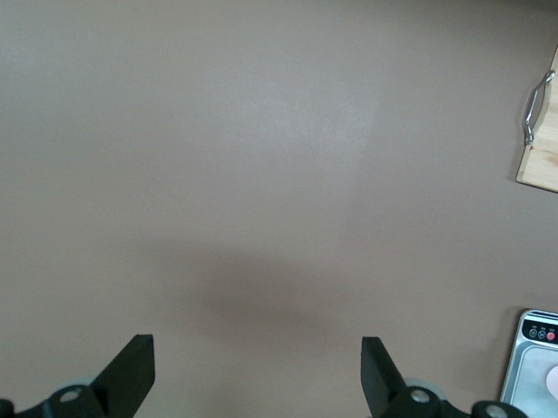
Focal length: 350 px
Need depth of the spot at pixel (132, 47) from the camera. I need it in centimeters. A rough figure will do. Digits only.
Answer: 56
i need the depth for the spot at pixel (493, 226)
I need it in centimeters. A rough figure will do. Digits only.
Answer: 57
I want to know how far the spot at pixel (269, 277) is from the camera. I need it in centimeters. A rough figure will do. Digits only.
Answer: 59
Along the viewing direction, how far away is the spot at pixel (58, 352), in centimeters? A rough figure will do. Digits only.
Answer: 61
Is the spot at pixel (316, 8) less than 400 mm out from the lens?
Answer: nope
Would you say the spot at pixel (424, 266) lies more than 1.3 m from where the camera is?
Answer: nope
